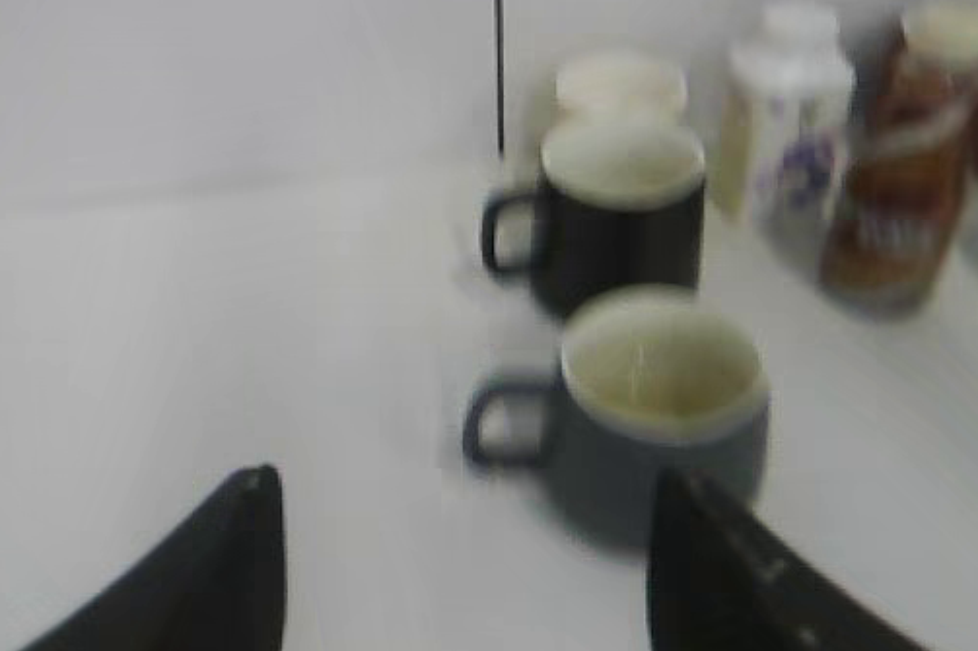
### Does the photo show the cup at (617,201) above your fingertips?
Yes.

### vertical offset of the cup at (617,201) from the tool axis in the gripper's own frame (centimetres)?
Down by 5.0 cm.

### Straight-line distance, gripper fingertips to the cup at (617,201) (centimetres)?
34.5 cm.

